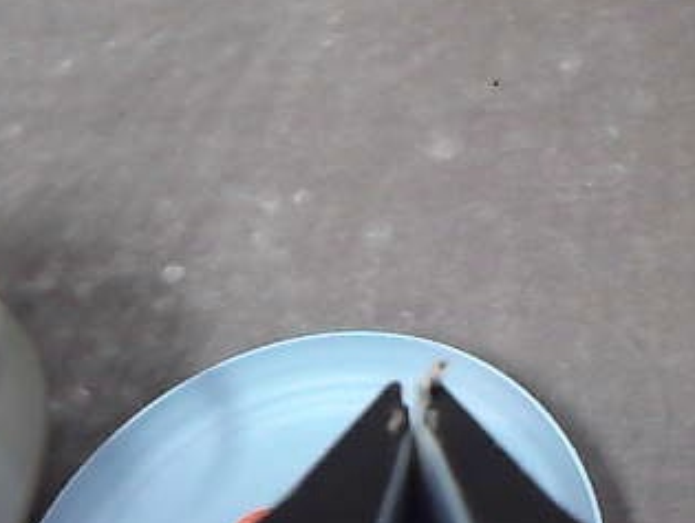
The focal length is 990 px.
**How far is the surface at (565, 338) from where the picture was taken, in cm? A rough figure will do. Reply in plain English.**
The distance from the camera to the surface at (565, 338) is 39cm.

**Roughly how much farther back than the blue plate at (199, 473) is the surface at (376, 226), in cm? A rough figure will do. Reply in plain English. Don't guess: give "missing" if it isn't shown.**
The depth of the surface at (376, 226) exceeds that of the blue plate at (199, 473) by 8cm.

